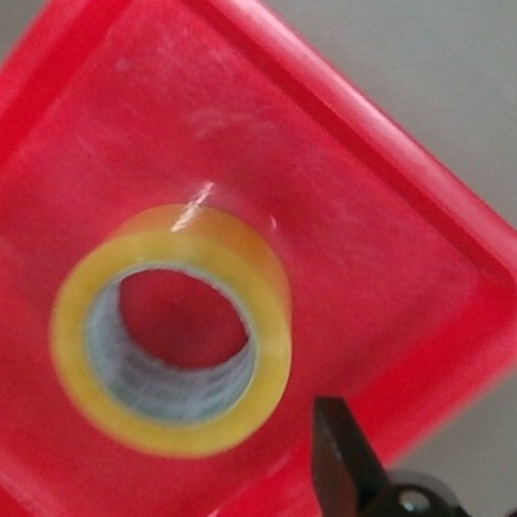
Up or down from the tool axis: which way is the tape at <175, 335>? down
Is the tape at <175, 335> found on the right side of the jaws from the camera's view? yes
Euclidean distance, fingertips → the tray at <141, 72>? 18.5cm
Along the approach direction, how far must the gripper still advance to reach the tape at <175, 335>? 17.0cm
